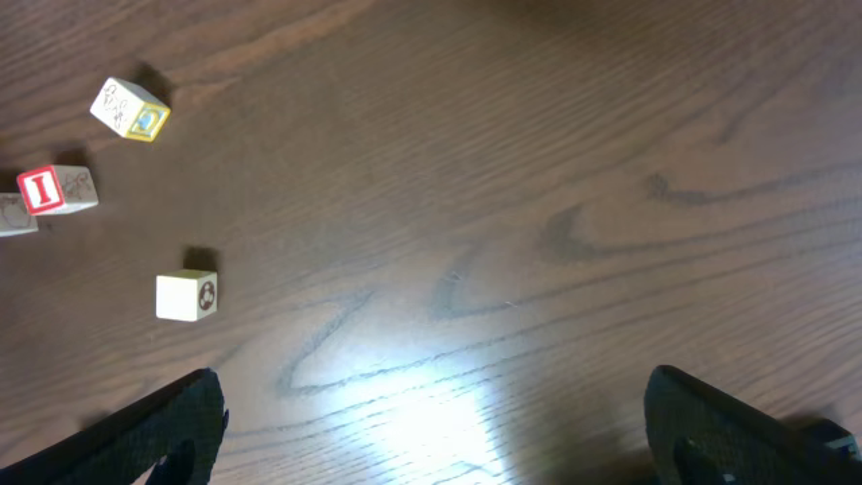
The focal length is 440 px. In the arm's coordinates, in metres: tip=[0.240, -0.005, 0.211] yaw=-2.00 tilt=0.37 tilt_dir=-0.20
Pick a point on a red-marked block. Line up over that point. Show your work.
Red-marked block: pixel (58, 190)
Where the gripper would land: (455, 266)
Gap right in the image ≈ -0.280 m
Gap up in the image ≈ 0.053 m
Image right, in the arm's axes = (cos(yaw), sin(yaw)) = (cos(-2.00), sin(-2.00)) = (-0.416, -0.909)
Image up, in the arm's axes = (-sin(yaw), cos(yaw)) = (0.909, -0.416)
Move = gap right · image right + gap up · image up = -0.280 · (-0.416, -0.909) + 0.053 · (0.909, -0.416) = (0.165, 0.232) m
New position = tip + move = (0.240, -0.005) + (0.165, 0.232) = (0.405, 0.227) m
Distance to move = √(0.165² + 0.232²) = 0.285 m
Lined up before the move (within 0.02 m)? 0.285 ≥ 0.02, so no
